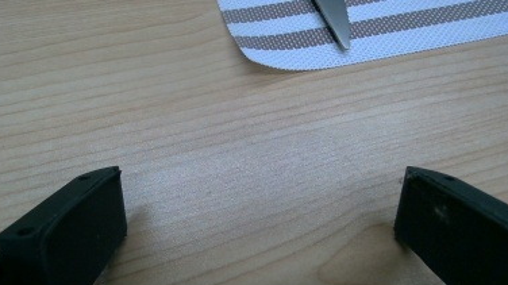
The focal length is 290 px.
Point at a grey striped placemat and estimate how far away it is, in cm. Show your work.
Location: (277, 29)
Edges: (233, 35), (497, 35)
Size in pixels = 497 - 233 = 264 px
True size ≈ 12.7 cm
Depth = focal length * true size / size in pixels = 290 * 12.7 / 264 = 14.0 cm
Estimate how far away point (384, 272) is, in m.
0.093
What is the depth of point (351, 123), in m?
0.118
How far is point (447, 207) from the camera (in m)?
0.069
